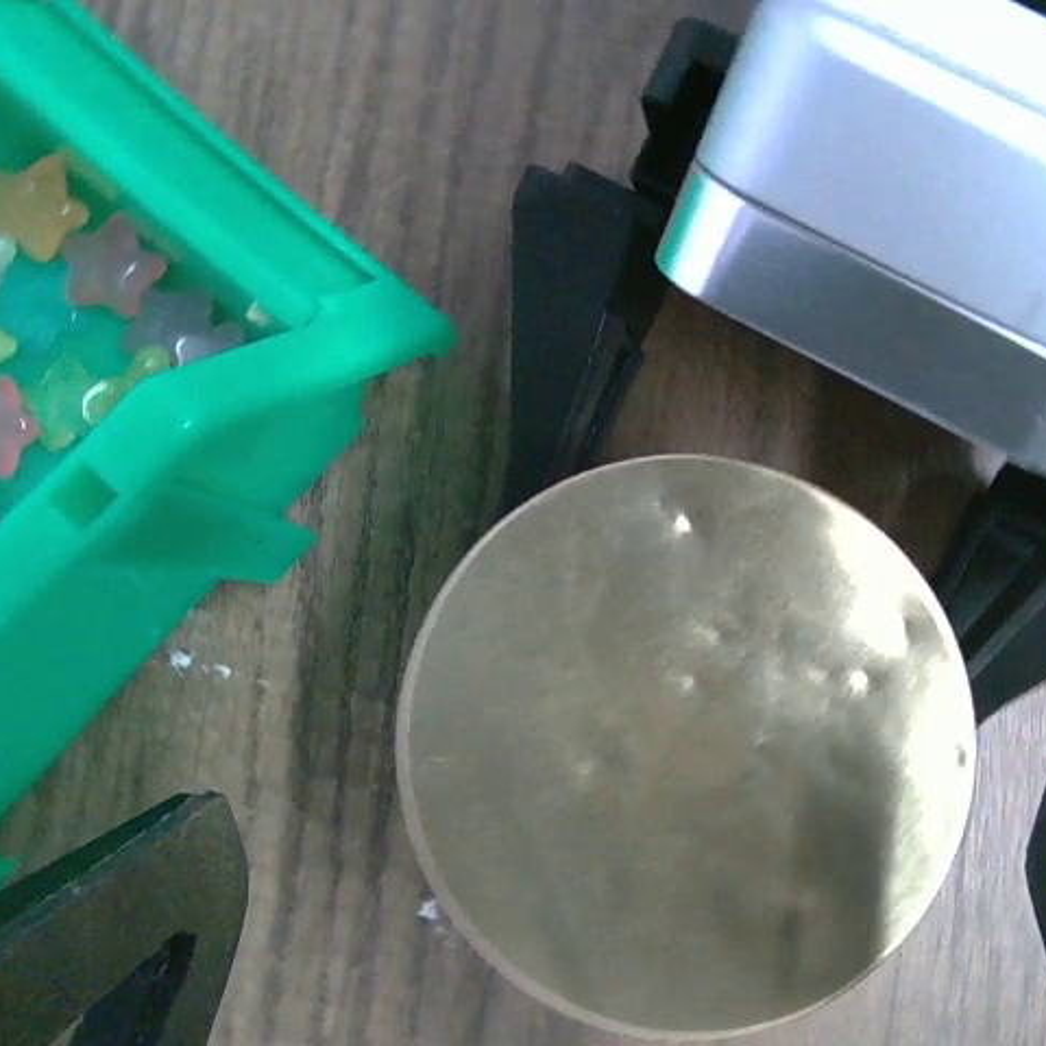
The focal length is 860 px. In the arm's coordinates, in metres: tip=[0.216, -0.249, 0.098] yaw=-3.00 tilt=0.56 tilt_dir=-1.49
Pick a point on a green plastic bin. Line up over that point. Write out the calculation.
Green plastic bin: pixel (123, 528)
Going straight down, the gripper lands at: (631, 799)
Gap right in the picture ≈ -0.068 m
Gap up in the picture ≈ 0.038 m
Picture right, in the arm's axes = (cos(yaw), sin(yaw)) = (cos(-3.00), sin(-3.00)) = (-0.990, -0.141)
Picture up, in the arm's axes = (-sin(yaw), cos(yaw)) = (0.141, -0.990)
Move = gap right · picture right + gap up · picture up = -0.068 · (-0.990, -0.141) + 0.038 · (0.141, -0.990) = (0.073, -0.028) m
New position = tip + move = (0.216, -0.249) + (0.073, -0.028) = (0.289, -0.277) m
Length of the move = √(0.073² + (-0.028)²) = 0.078 m
Lined up before the move (within 0.02 m)? 0.078 ≥ 0.02, so no
